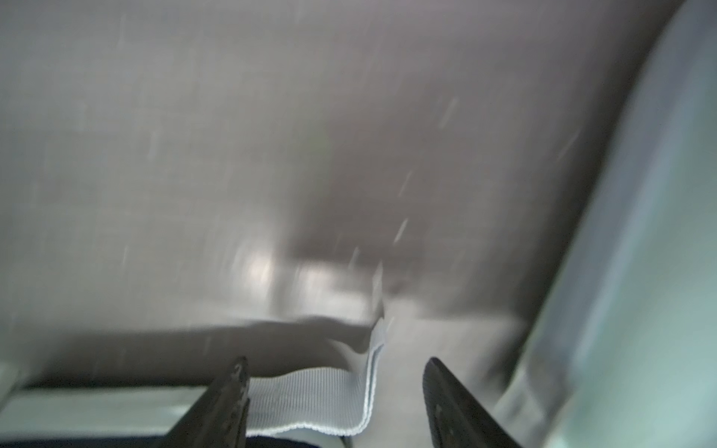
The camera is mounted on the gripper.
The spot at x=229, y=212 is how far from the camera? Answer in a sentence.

It's 9.5 cm away.

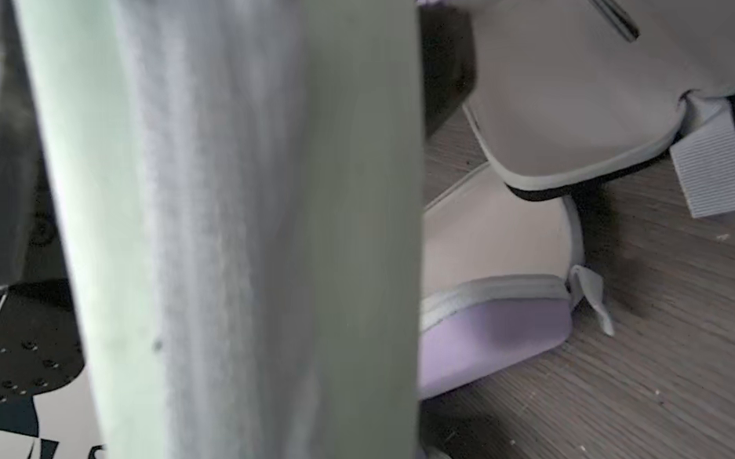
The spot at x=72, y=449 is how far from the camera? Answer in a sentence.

It's 68.1 cm away.

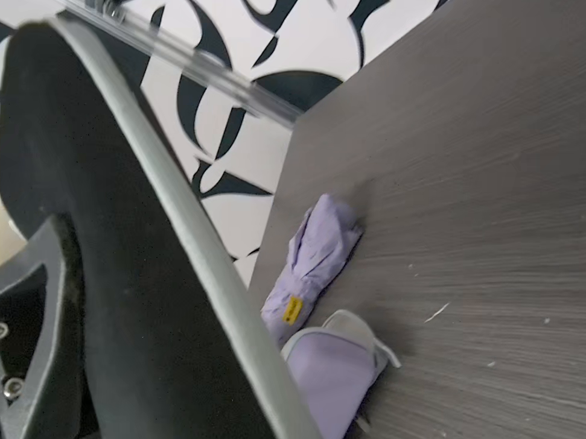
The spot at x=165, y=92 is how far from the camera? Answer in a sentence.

It's 74.4 cm away.

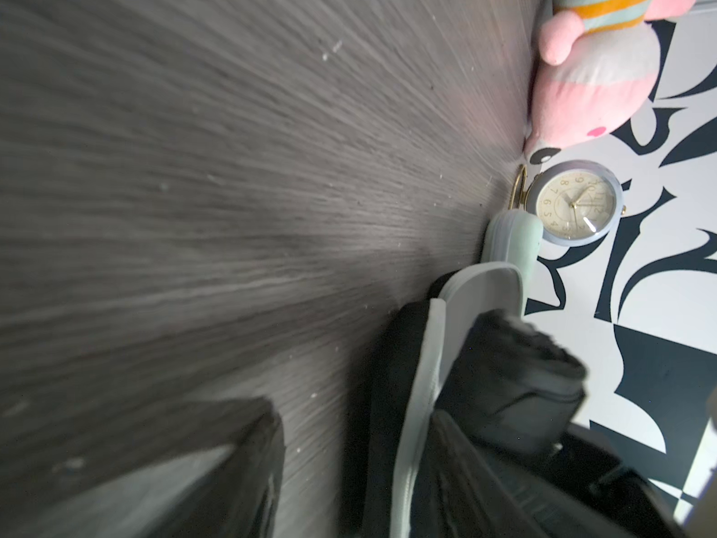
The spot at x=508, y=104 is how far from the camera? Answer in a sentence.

It's 24.2 cm away.

